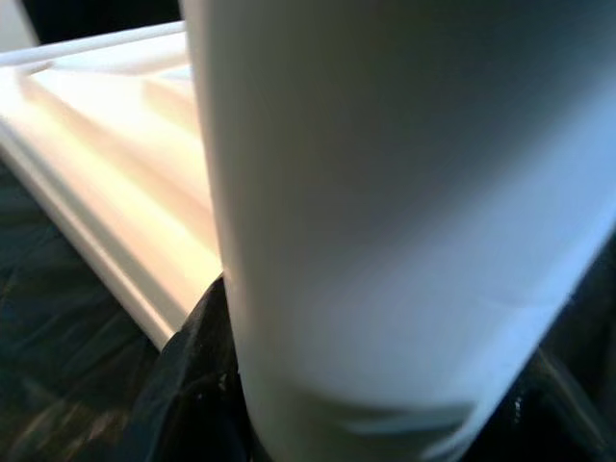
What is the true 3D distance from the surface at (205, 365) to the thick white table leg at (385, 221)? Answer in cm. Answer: Looks like 3.5 centimetres.
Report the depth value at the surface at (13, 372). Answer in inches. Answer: I'd estimate 5.4 inches.
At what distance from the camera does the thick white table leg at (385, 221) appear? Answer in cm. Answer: That's 5.3 centimetres.
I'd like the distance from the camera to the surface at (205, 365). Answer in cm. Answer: It's 6.0 centimetres away.
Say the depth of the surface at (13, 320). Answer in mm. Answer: The depth is 150 millimetres.
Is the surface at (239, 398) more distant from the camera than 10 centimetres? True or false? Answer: false
